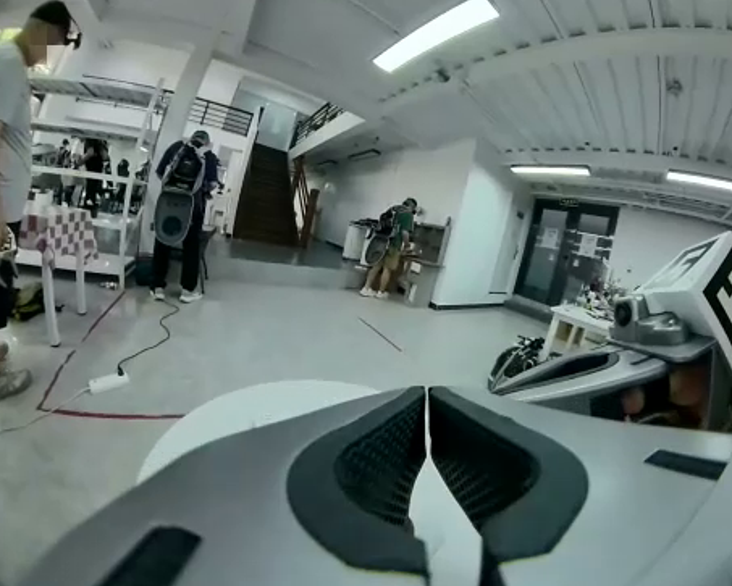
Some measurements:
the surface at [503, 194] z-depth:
3.8 m
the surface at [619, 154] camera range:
1.8 m
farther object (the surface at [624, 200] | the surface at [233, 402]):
The surface at [624, 200]
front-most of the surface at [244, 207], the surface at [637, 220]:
The surface at [637, 220]
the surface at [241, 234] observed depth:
4.6 m
